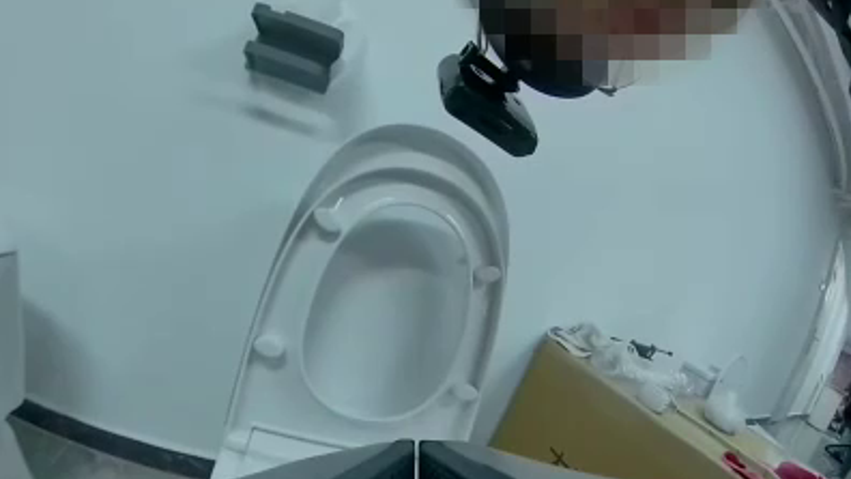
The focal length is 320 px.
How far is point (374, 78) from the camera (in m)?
0.612
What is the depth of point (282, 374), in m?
0.440
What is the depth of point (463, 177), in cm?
51.2
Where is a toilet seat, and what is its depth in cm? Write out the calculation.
Pixel: (377, 318)
Endpoints: (265, 291), (490, 347)
Apparent size = √((490 - 265)² + (347 - 291)²) = 232 px
Real size ≈ 35.9 cm
Distance from the camera = focal length × real size / apparent size = 320 × 35.9 / 232 = 49.5 cm
